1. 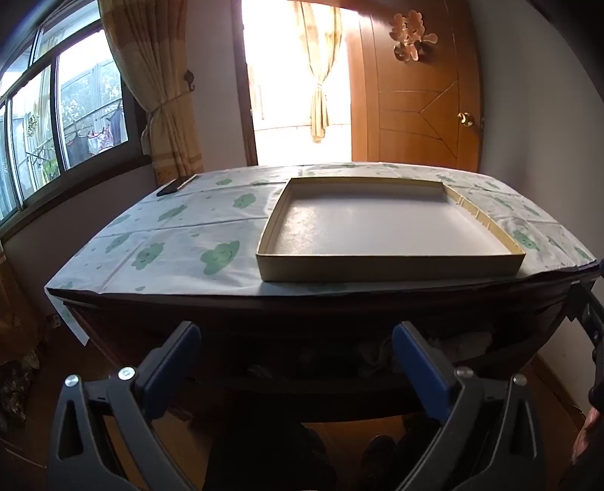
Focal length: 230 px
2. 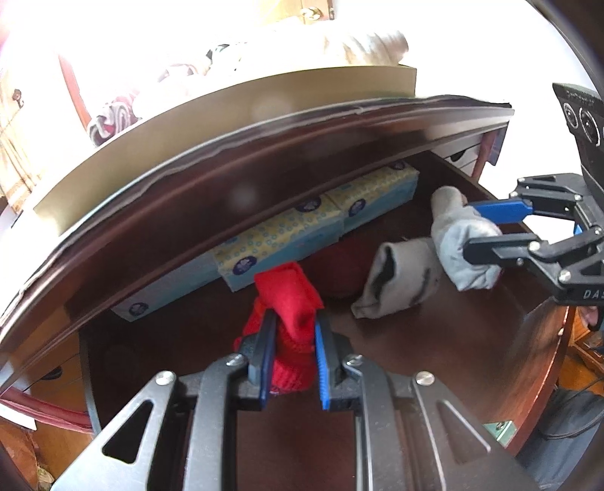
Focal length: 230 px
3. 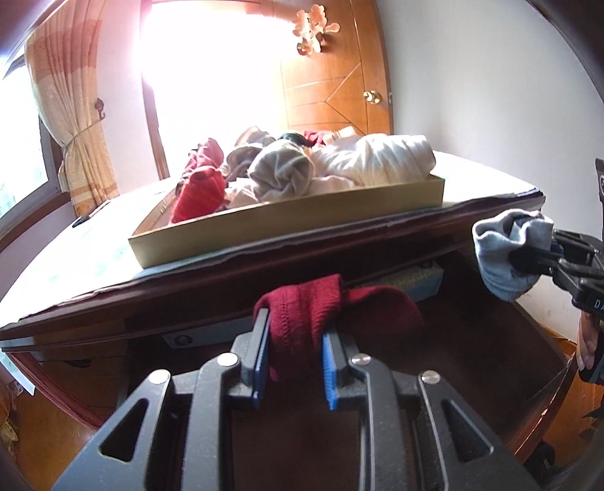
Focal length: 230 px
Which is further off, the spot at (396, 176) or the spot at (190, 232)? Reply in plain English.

Looking at the spot at (396, 176) and the spot at (190, 232), the one further back is the spot at (396, 176).

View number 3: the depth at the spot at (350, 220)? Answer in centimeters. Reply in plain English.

The depth at the spot at (350, 220) is 20.3 centimeters.

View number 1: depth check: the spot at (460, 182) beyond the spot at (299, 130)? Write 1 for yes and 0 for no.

0

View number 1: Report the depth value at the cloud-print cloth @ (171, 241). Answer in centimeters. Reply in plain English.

From where the picture was taken, the cloud-print cloth @ (171, 241) is about 29.7 centimeters away.

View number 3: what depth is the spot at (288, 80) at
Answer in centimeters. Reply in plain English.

The depth at the spot at (288, 80) is 106.4 centimeters.

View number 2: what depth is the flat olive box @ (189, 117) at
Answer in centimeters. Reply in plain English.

The flat olive box @ (189, 117) has a depth from the camera of 9.3 centimeters.

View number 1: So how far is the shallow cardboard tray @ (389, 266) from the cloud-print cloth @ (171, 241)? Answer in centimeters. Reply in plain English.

The cloud-print cloth @ (171, 241) lies at a distance from the shallow cardboard tray @ (389, 266) of about 28.3 centimeters.

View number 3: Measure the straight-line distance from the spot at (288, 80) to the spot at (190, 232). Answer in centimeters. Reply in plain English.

The spot at (288, 80) and the spot at (190, 232) sit about 135.1 centimeters from each other.

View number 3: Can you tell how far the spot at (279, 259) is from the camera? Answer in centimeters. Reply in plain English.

The depth of the spot at (279, 259) is 18.3 centimeters.

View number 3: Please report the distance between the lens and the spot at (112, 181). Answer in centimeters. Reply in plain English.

The spot at (112, 181) sits 81.5 centimeters from the camera.

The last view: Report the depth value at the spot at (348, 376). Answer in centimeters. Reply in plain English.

The distance between the lens and the spot at (348, 376) is 7.6 centimeters.

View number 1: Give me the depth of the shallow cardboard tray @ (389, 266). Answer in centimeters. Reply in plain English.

The shallow cardboard tray @ (389, 266) sits 18.6 centimeters from the camera.

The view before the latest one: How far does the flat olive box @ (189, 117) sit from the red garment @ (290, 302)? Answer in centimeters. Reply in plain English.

A straight line from the red garment @ (290, 302) to the flat olive box @ (189, 117) would be 10.7 centimeters long.

